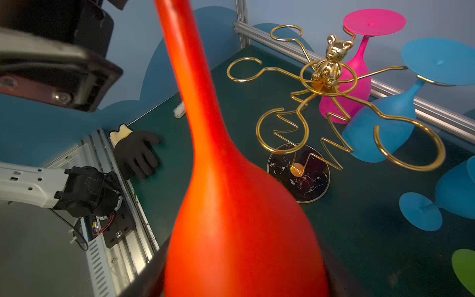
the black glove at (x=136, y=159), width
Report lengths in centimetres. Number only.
12.1
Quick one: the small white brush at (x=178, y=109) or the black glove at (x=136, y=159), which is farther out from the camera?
small white brush
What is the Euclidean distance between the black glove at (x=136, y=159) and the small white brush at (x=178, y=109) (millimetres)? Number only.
214
